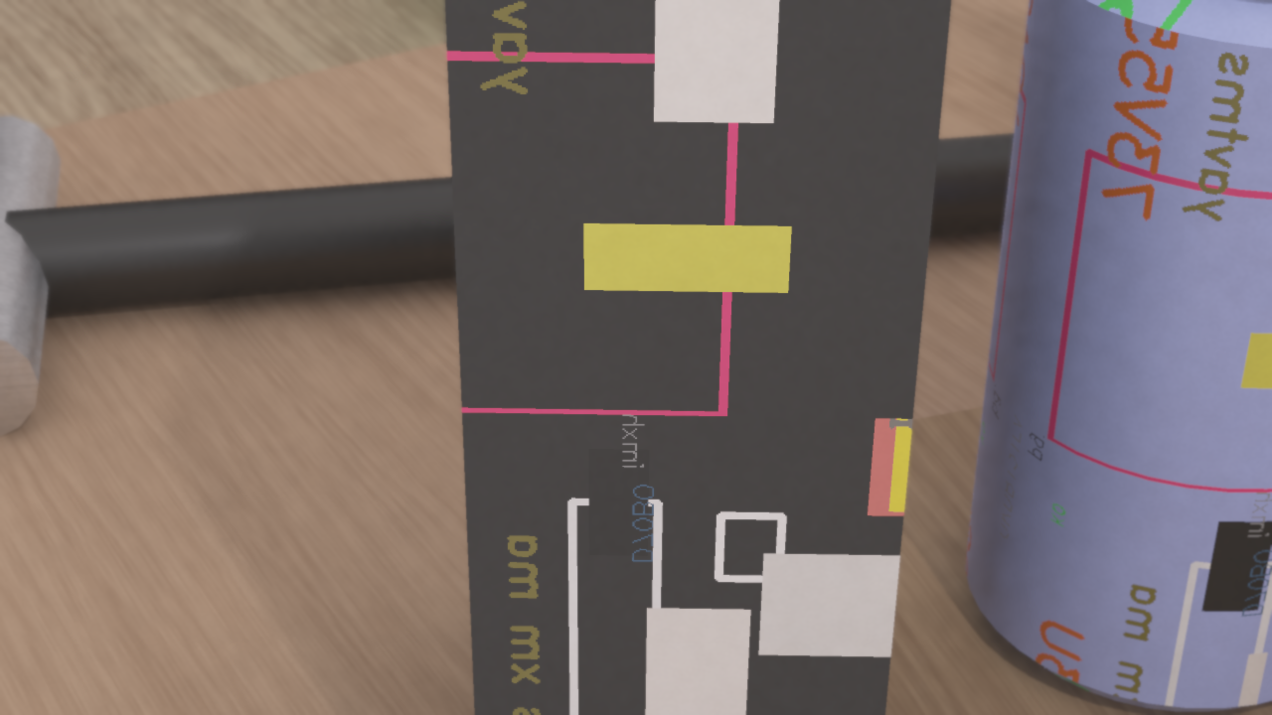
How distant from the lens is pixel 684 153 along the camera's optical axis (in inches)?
9.89

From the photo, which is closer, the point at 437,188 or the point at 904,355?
the point at 904,355

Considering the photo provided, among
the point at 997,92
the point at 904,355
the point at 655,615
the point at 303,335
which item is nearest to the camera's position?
the point at 904,355

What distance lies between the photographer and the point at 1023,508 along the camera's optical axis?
14.20 inches

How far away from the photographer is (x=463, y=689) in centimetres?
37.2

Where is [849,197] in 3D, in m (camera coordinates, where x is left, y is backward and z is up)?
(-0.026, -0.254, 0.020)

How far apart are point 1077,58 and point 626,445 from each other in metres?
0.10

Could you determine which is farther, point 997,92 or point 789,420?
point 997,92

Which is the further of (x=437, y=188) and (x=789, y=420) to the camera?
(x=437, y=188)

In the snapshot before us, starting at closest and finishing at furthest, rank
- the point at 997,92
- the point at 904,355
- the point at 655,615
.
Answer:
the point at 904,355 < the point at 655,615 < the point at 997,92

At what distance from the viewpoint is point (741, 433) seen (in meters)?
0.27

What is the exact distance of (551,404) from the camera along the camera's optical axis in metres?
0.27

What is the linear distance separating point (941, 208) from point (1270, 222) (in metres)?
0.20

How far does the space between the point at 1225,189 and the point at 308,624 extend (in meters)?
0.19

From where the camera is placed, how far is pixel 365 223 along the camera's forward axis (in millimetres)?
482

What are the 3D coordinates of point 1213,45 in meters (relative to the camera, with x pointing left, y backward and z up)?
(-0.084, -0.300, 0.045)

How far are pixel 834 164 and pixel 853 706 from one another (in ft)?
0.28

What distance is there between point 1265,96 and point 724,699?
0.387ft

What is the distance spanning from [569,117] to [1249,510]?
0.15 meters

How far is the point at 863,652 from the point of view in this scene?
0.955 ft

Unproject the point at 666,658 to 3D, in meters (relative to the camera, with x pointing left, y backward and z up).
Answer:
(-0.004, -0.292, -0.043)

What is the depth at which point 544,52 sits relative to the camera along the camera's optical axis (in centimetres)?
24.5

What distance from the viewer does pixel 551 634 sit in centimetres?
29.0
